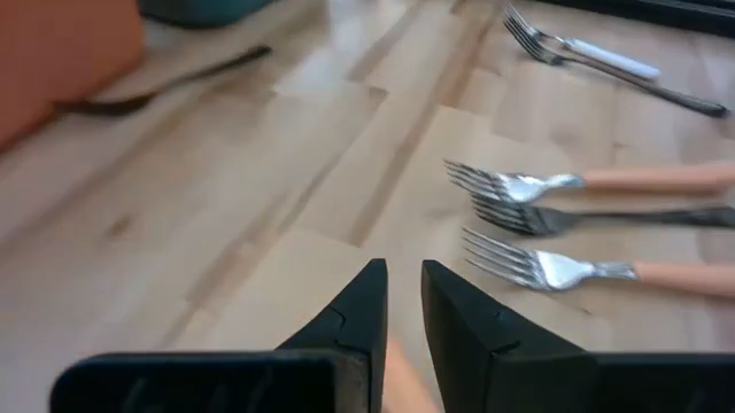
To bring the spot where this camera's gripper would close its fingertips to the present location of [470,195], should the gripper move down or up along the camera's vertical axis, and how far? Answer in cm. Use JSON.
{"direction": "up", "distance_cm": 2.8}

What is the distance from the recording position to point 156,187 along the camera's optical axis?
228mm

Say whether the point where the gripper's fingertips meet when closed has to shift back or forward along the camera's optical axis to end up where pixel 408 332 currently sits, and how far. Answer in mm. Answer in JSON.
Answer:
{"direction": "forward", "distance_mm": 67}

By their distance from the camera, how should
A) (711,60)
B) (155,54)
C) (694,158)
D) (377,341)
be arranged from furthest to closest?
(711,60) > (155,54) > (694,158) > (377,341)

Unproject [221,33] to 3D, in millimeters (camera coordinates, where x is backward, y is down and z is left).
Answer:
(-367, -176, 149)

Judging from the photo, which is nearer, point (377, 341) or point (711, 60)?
point (377, 341)

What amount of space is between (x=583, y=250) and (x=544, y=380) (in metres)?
0.198

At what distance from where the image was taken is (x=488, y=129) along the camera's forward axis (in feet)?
0.951

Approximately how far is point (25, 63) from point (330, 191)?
0.675ft

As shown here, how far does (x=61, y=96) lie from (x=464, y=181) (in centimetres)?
28.7

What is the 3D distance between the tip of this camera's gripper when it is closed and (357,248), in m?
0.100

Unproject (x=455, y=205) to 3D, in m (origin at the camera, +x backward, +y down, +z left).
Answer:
(-0.234, -0.003, -0.053)

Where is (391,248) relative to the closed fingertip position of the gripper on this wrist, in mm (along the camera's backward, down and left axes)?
(-99, 2, -1)

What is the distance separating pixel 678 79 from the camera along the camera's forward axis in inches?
14.22

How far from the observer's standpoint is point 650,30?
0.437 meters

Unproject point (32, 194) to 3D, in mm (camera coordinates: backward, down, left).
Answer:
(-218, -9, 200)

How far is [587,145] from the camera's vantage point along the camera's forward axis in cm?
28.3

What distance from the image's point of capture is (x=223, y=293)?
18.4cm

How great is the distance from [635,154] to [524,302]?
177 mm

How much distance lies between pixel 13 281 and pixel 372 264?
7.66 inches

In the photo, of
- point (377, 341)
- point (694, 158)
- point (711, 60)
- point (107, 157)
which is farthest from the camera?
point (711, 60)

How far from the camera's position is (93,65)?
273mm

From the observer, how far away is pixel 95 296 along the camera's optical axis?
0.587ft

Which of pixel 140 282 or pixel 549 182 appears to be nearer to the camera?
pixel 140 282

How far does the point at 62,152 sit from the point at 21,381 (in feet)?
0.503

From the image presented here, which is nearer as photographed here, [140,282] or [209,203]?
[140,282]

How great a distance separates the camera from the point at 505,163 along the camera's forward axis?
0.263m
